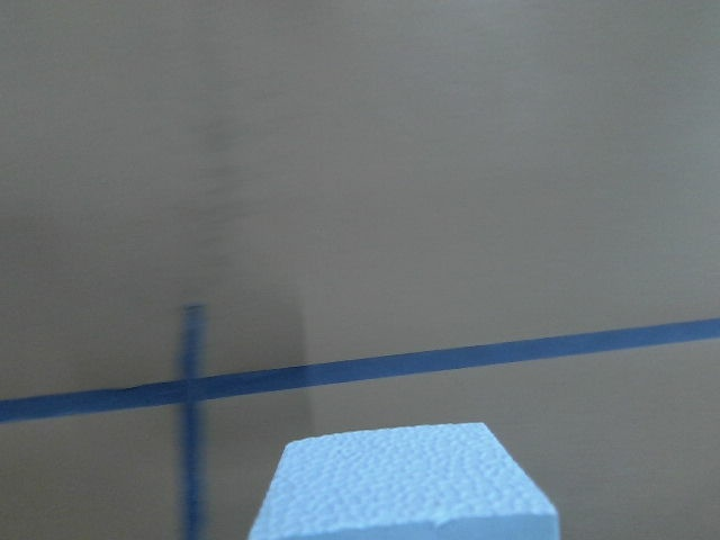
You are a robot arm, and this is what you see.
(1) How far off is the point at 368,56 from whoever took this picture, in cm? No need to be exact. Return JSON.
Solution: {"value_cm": 24}
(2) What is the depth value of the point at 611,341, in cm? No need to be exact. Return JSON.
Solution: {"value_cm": 25}
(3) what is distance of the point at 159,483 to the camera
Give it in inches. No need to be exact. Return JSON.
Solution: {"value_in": 9}
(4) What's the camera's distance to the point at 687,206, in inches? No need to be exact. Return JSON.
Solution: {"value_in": 10}
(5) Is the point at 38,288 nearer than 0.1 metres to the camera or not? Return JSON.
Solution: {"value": false}
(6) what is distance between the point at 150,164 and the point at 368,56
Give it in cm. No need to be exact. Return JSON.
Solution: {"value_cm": 11}
